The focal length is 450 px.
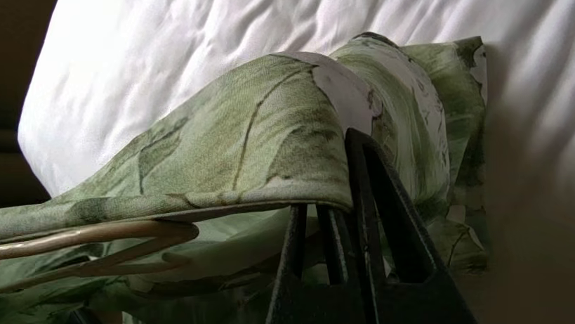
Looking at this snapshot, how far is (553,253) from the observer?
0.296m

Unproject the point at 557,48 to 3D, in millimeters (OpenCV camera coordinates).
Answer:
(190, -80, 307)

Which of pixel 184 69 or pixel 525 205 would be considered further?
pixel 184 69

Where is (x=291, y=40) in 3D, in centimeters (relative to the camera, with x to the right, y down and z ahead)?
(0.4, -12.0, 44.4)

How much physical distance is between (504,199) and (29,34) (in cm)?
142.2

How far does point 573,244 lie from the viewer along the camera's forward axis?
0.290 metres

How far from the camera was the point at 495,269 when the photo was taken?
316 mm

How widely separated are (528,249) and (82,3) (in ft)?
2.077

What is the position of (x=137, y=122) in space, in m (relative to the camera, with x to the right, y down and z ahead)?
(-0.185, -0.049, 0.564)

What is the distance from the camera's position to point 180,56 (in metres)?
0.530

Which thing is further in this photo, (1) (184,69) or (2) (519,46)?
(1) (184,69)

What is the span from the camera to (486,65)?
0.331 meters

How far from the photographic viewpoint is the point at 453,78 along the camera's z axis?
1.064 ft

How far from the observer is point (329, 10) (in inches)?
16.53

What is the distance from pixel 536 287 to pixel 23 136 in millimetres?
732

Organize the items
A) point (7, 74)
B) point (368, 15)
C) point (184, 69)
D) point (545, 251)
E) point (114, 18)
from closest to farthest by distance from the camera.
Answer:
point (545, 251), point (368, 15), point (184, 69), point (114, 18), point (7, 74)

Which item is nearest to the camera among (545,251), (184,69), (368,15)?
(545,251)

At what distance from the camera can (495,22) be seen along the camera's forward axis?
33.1 centimetres

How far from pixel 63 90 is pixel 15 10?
2.780ft

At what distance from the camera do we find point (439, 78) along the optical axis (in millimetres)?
331

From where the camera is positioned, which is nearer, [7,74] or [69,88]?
[69,88]

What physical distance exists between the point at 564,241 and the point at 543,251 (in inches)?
0.60

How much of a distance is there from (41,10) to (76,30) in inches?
33.59
